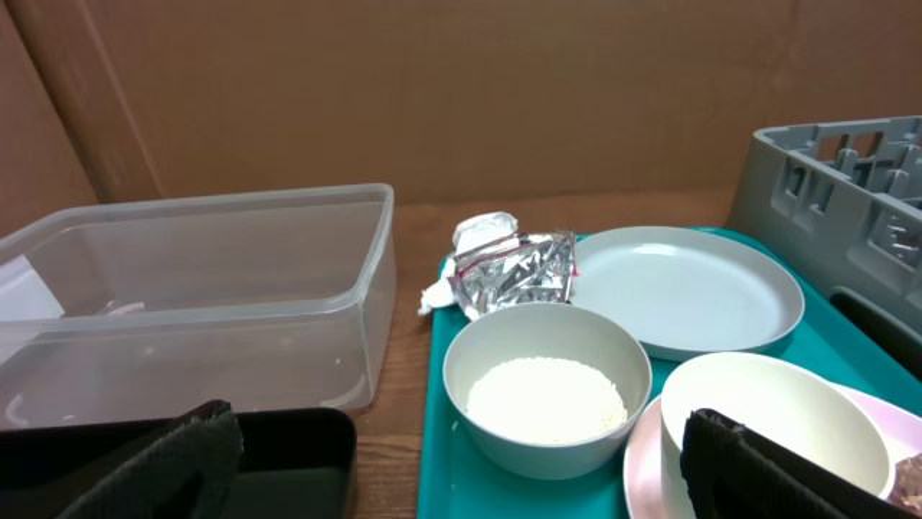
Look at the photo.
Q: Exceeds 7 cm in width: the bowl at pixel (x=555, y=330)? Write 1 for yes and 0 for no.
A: 1
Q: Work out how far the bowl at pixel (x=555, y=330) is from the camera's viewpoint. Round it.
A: 32 cm
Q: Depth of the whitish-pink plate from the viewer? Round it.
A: 25 cm
